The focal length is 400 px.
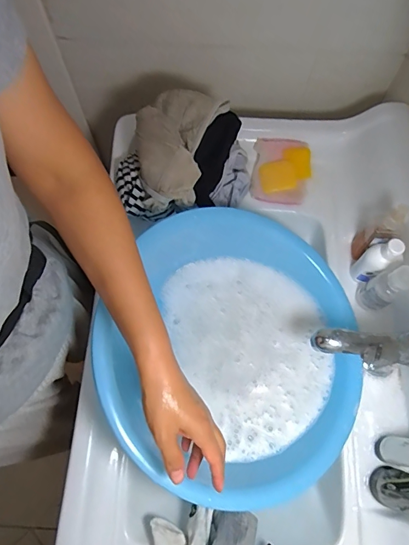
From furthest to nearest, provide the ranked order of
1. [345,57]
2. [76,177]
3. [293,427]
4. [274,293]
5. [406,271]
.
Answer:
[345,57], [274,293], [293,427], [406,271], [76,177]

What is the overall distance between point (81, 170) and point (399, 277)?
401mm

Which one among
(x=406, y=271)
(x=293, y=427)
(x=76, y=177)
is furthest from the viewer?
(x=293, y=427)

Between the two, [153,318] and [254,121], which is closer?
[153,318]

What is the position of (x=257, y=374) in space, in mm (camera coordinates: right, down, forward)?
(78, 149, 591)

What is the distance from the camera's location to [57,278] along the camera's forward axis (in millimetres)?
496

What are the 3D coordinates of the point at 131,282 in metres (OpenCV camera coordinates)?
(-0.070, 0.010, 0.389)

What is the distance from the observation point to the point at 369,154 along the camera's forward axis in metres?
0.667

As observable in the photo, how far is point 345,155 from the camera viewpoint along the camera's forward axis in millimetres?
680

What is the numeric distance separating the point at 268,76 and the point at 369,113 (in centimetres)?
19.0

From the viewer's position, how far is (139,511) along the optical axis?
0.548 m

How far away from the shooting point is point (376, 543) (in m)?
0.503

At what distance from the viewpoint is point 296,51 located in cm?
70.0

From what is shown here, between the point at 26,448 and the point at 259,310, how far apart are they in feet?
1.397

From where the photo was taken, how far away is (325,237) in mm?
669

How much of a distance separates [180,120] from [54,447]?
0.644 metres

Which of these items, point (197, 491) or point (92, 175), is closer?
point (92, 175)

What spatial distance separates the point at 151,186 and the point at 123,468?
0.394 metres

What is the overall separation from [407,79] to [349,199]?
245 mm

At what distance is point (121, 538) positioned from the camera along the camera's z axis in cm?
52.0

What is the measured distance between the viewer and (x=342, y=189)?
66.9 cm

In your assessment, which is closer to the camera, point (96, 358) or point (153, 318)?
point (153, 318)

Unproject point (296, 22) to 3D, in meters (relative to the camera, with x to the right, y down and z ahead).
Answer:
(0.150, -0.409, 0.661)
